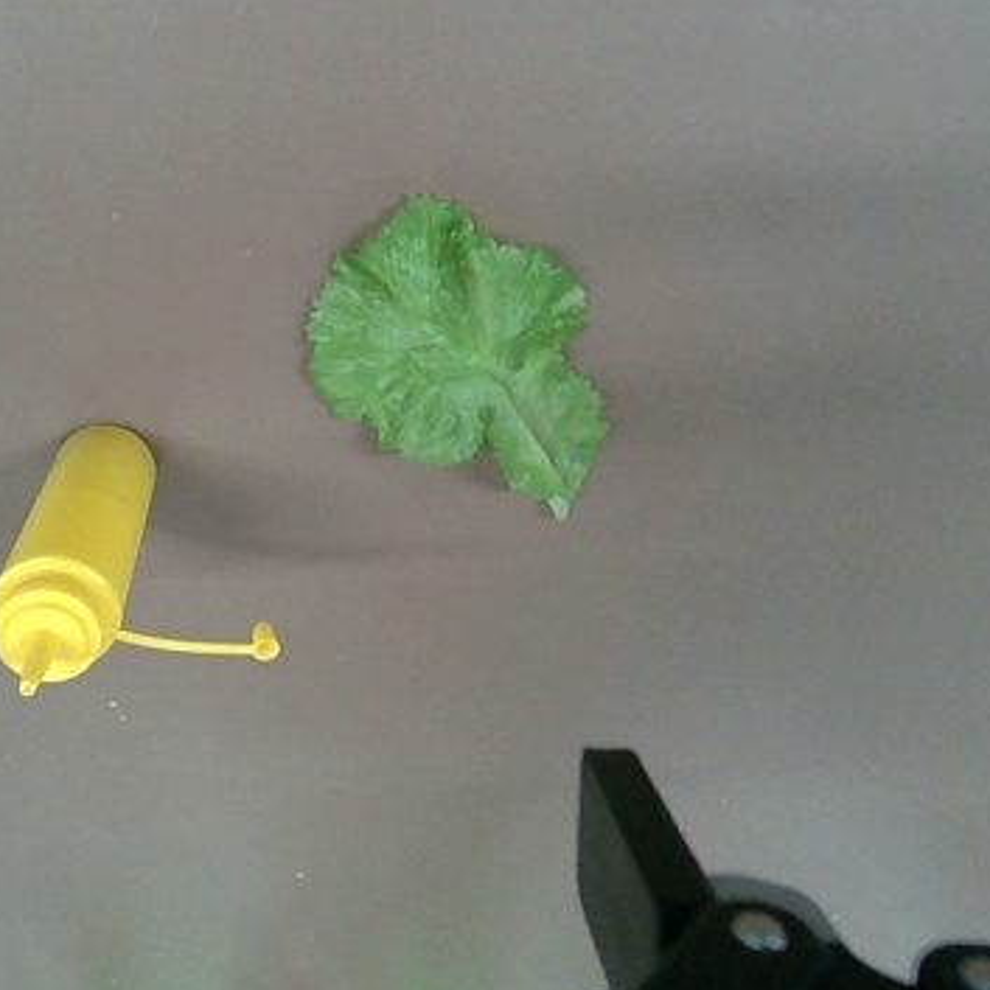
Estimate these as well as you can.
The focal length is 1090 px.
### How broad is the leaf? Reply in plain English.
0.14 m, roughly.

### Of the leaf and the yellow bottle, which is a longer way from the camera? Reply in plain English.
The leaf, I'd say.

